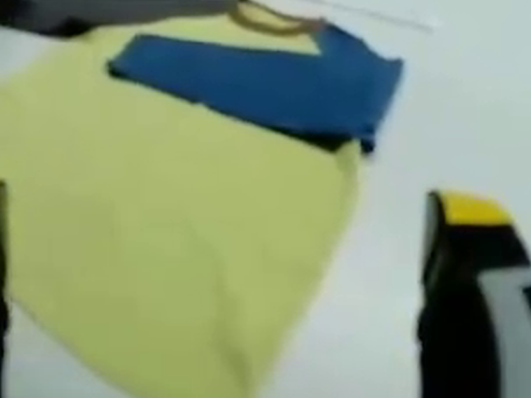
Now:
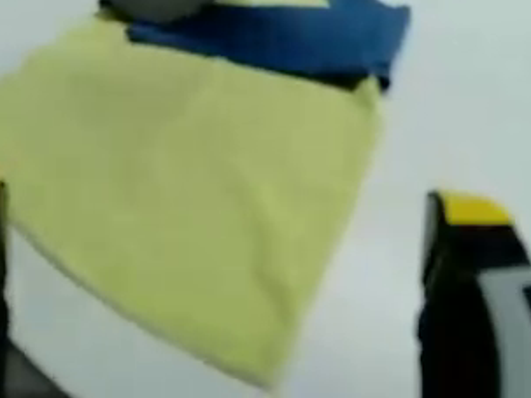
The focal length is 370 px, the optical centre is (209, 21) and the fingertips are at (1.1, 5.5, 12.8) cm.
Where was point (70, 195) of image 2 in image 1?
[37, 235]
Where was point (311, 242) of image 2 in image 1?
[273, 316]
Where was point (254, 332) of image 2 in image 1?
[211, 397]
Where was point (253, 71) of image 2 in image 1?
[233, 121]
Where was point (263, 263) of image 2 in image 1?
[224, 331]
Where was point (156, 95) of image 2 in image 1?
[132, 139]
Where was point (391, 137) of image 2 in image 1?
[370, 205]
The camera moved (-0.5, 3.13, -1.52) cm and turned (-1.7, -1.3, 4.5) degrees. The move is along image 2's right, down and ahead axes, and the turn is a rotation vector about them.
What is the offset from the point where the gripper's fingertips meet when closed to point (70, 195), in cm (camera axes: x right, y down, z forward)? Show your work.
Match in image 1: (37, 235)
Lens distortion: too large to triangulate
Depth: about 22.4 cm
Right of the camera: about -9.6 cm
Down from the camera: about 12.1 cm
Offset = (right, down, depth) - fingertips = (-9.6, 12.1, 22.4) - (1.1, 5.5, 12.8) = (-10.7, 6.6, 9.6) cm
Is that point where the fingertips would close? no
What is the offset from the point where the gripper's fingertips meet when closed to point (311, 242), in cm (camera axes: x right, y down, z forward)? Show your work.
Match in image 1: (273, 316)
Lens distortion: too large to triangulate
Depth: about 17.9 cm
Right of the camera: about 5.8 cm
Down from the camera: about 12.7 cm
Offset = (right, down, depth) - fingertips = (5.8, 12.7, 17.9) - (1.1, 5.5, 12.8) = (4.7, 7.2, 5.1) cm
Is that point where the fingertips would close? no
